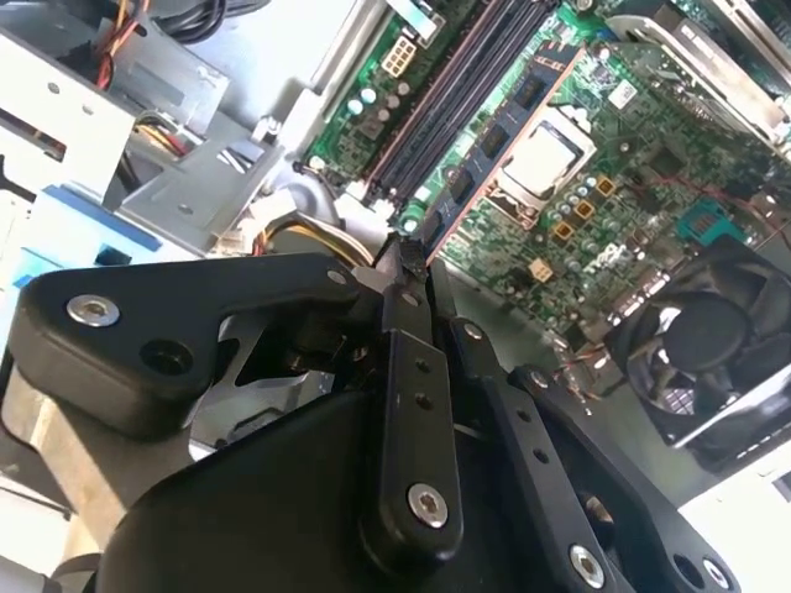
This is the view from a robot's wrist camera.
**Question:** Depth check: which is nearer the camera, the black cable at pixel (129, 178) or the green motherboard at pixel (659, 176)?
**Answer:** The black cable

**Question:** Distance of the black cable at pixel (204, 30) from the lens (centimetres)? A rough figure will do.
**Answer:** ~26 centimeters

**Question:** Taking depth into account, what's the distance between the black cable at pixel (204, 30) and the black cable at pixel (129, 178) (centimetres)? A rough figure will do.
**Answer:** ~10 centimeters

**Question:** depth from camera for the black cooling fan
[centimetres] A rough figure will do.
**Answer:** ~25 centimeters

